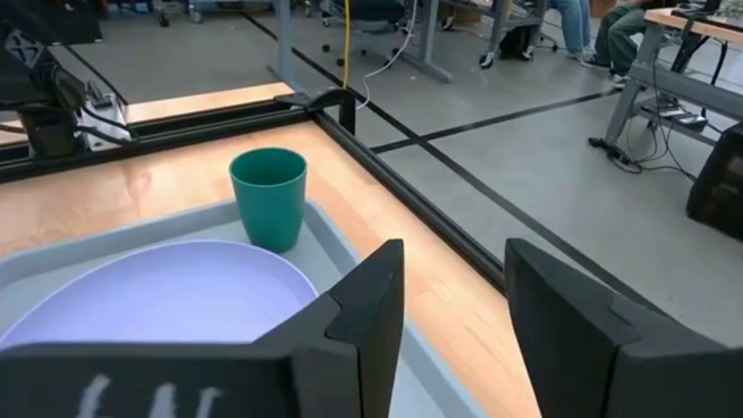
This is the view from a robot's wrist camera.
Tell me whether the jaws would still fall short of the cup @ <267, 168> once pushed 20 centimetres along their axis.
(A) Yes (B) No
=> (A) Yes
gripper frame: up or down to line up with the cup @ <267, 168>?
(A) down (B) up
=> (A) down
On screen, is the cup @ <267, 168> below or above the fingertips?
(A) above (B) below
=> (A) above
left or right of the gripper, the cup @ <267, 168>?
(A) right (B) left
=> (B) left
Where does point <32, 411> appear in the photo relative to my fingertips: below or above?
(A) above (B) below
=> (B) below
